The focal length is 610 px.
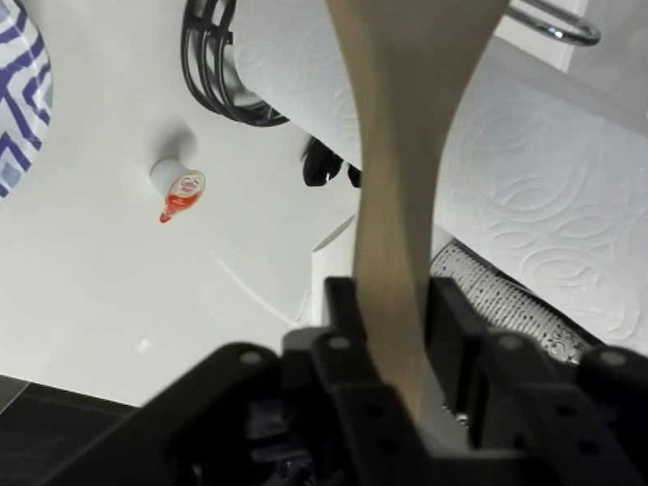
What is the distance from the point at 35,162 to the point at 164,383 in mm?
393

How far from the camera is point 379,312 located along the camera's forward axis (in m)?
0.168

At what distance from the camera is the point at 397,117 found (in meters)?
0.162

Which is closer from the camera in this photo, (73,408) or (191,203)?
(191,203)

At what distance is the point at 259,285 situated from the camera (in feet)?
2.352

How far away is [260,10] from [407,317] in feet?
0.804

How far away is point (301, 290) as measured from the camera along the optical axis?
2.714 ft

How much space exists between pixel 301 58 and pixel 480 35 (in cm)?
19.2

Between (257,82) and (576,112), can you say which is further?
(257,82)

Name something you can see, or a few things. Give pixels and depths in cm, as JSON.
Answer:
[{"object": "stick", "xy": [399, 124], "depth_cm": 16.2}]

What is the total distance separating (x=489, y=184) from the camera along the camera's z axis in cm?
30.8

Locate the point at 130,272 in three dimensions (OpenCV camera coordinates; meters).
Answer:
(-0.165, 0.025, 0.504)

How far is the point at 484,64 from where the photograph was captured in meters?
0.302

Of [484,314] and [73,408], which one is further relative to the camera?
[73,408]

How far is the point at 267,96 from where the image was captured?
388 millimetres

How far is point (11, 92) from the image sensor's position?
0.961ft

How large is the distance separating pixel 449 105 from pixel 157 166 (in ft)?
1.053

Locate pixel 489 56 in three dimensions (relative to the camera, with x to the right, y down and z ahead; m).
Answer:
(0.080, -0.091, 0.305)
